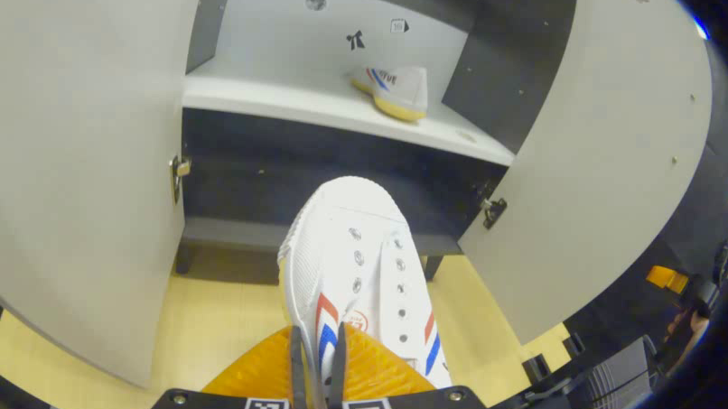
| the spot at (447, 66) depth (centimetres) | 43 |
| range the table seen at (210, 329) to the spot at (321, 214) (centimetres) | 23 |
| the spot at (339, 292) / the spot at (269, 321) distance (centimetres) | 21 |
| farther from lens, the open shoe cabinet seen at (327, 49) or the spot at (460, 368) | open shoe cabinet seen at (327, 49) |
| camera depth of the table seen at (210, 329) (centimetres) | 26 |
| less depth (the spot at (321, 214) vs the spot at (344, 23)) | spot at (321, 214) |
| the spot at (269, 321) depth from viewpoint (centimetres) | 30 |
